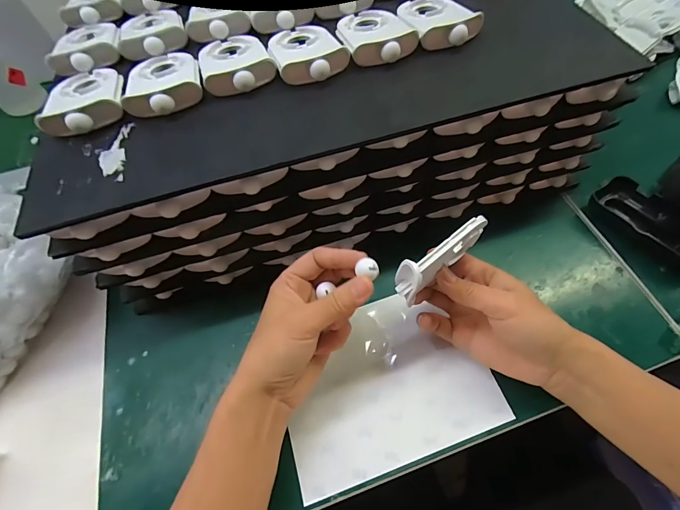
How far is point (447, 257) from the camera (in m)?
0.243
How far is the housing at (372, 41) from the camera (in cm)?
31.4
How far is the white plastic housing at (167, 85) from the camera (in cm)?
29.7
